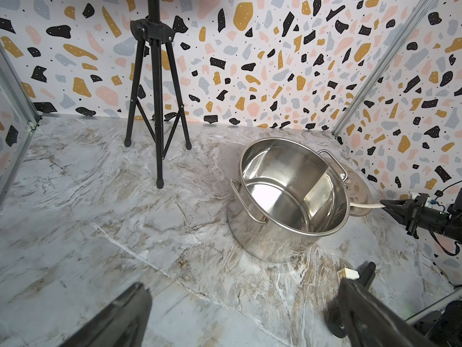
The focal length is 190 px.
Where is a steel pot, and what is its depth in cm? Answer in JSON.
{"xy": [289, 204], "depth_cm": 60.6}
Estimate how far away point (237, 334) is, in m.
0.372
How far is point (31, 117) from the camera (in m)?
0.537
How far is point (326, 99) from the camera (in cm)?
86.6
